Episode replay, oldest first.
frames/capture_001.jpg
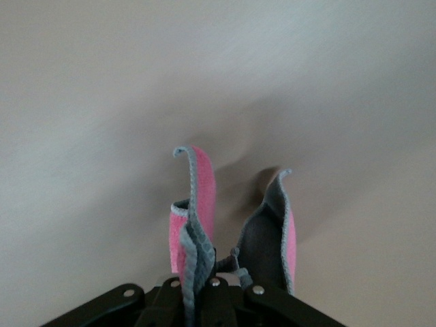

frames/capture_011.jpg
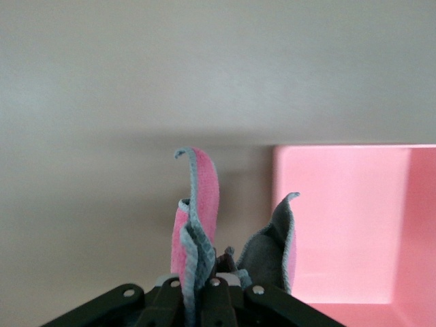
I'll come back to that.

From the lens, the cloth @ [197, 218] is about 12 cm away.
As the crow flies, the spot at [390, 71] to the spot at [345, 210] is 24 cm.
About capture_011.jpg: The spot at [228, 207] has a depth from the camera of 47 cm.
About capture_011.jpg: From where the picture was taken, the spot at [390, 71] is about 41 cm away.
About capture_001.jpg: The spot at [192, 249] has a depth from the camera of 12 cm.
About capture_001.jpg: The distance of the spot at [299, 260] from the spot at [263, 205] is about 8 cm.
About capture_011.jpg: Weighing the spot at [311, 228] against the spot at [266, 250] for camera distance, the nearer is the spot at [266, 250].
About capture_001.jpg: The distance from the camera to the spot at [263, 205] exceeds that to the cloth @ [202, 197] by 10 cm.
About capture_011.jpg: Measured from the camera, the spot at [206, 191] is 13 cm away.
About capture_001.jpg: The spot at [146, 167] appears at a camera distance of 25 cm.
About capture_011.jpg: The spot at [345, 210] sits 46 cm from the camera.
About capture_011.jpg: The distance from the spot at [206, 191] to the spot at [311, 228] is 39 cm.
